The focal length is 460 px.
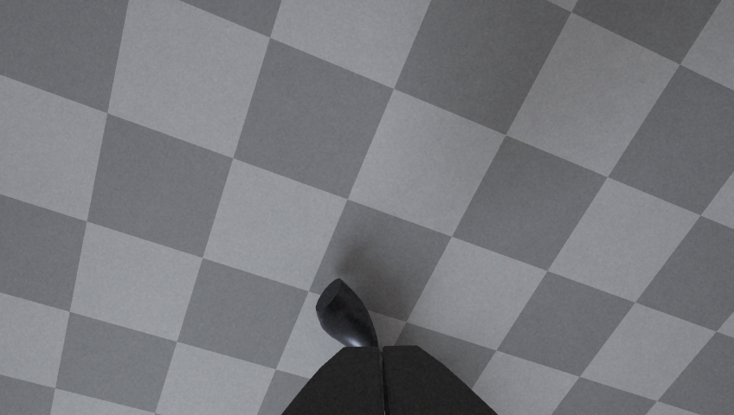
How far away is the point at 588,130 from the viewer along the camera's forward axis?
10.8 centimetres

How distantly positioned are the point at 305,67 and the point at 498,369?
100 mm

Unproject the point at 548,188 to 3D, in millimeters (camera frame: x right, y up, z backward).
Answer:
(44, 5, -114)

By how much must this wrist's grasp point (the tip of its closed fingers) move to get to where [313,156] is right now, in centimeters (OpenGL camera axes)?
(-1.5, 4.6, -0.4)

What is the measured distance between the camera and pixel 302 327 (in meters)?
0.128

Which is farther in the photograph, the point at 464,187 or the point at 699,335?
the point at 699,335

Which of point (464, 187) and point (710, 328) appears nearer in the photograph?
point (464, 187)

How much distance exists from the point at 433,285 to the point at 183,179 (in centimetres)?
6.8

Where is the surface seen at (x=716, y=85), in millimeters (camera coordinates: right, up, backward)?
(79, 28, -105)

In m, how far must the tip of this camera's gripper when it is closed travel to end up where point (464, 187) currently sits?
0.045

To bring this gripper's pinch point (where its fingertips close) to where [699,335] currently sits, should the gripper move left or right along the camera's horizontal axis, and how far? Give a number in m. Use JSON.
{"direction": "right", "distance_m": 0.093}

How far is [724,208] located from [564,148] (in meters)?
0.047

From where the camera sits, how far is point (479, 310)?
0.418ft

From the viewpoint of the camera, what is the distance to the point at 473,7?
96 millimetres

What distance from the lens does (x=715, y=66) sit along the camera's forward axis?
10.3cm

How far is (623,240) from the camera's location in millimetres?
120

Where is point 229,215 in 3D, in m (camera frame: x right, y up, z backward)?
(-0.034, -0.002, -0.113)

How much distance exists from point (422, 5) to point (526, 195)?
0.168ft

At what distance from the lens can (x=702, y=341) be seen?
0.441 ft

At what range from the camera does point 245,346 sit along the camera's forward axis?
12.9 centimetres

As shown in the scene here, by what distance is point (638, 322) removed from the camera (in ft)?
0.430

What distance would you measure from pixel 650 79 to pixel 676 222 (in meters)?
0.039

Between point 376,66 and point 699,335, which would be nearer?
point 376,66

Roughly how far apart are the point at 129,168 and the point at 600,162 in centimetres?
11.1
